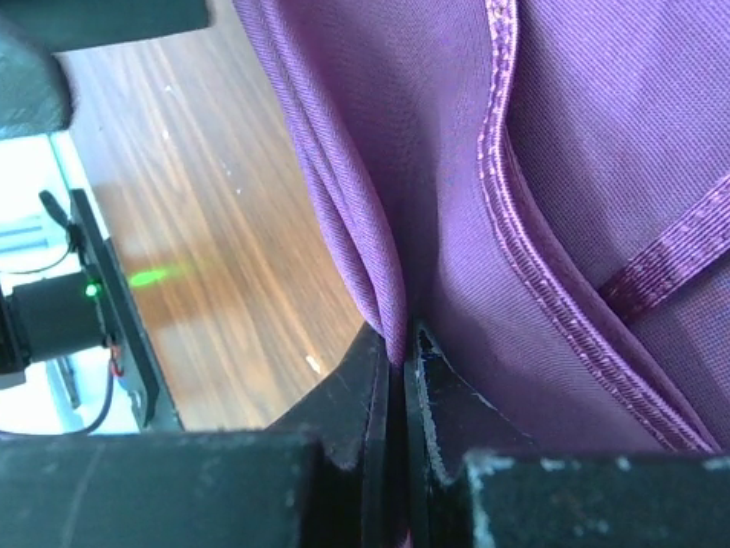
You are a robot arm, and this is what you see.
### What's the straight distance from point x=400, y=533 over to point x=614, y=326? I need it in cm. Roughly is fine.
5 centimeters or so.

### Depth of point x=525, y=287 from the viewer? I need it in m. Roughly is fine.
Around 0.10 meters.

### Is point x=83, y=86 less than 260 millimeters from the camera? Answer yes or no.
no

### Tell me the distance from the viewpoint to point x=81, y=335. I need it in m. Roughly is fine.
0.46 meters from the camera.

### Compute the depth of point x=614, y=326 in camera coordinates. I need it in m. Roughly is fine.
Point x=614, y=326 sits about 0.10 meters away.

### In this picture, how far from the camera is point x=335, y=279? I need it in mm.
185 millimeters from the camera.

